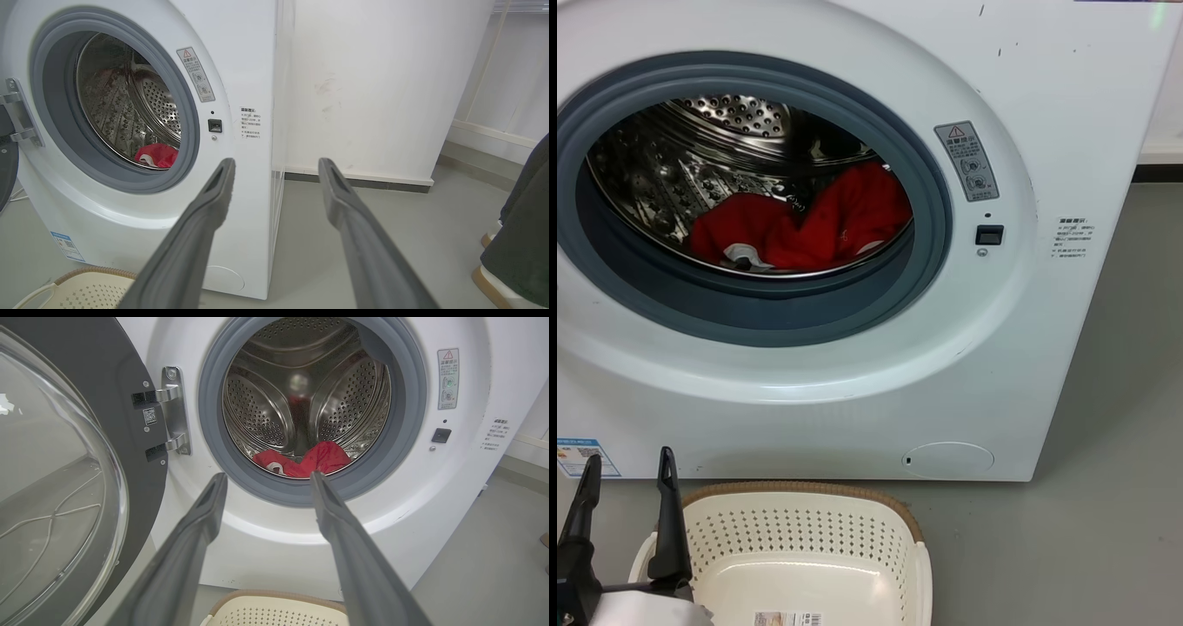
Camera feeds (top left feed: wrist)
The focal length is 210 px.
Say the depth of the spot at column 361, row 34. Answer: 0.764 m.
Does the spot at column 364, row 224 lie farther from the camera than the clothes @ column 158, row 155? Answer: no
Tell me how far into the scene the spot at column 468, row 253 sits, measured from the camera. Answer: 0.705 m.
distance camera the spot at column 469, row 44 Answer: I'd say 0.714 m.
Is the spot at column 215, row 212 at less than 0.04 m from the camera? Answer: no
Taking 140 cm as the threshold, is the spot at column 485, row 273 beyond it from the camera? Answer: no
